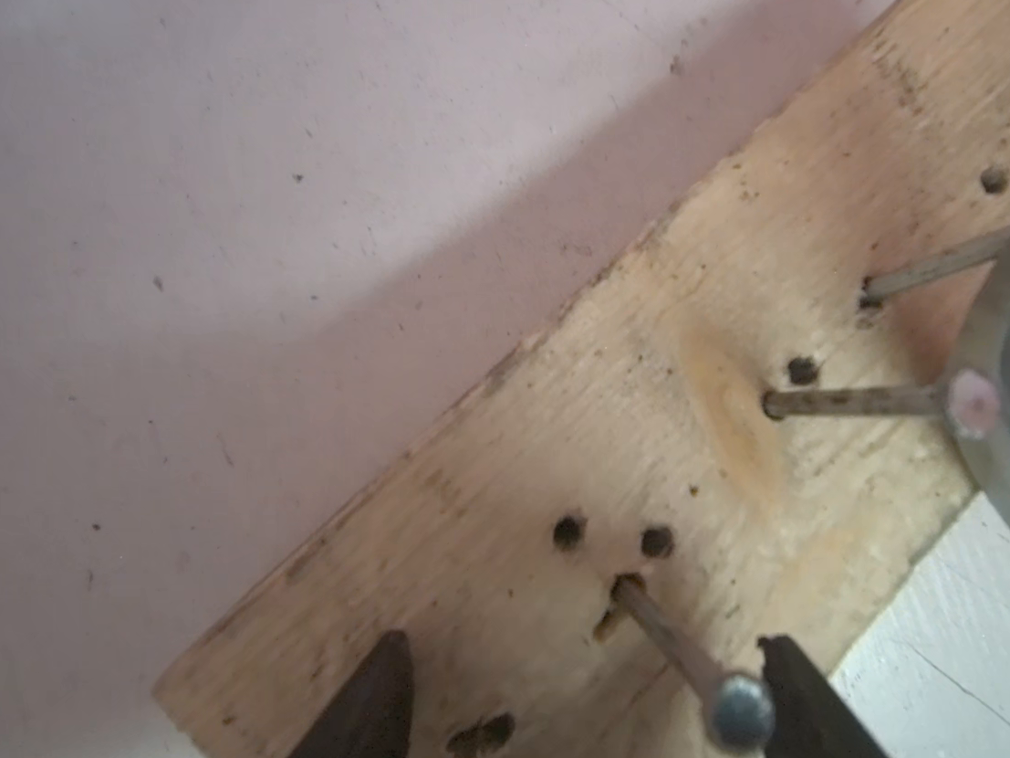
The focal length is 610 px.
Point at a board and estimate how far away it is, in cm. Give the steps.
Location: (618, 433)
Edges: (559, 312), (856, 638)
Apparent size = √((856 - 559)² + (638 - 312)²) = 441 px
Real size ≈ 7.5 cm
Distance from the camera = focal length · real size / apparent size = 610 · 7.5 / 441 = 10.4 cm
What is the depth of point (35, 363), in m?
0.13
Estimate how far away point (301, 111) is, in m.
0.14
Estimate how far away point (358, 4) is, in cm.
14.3
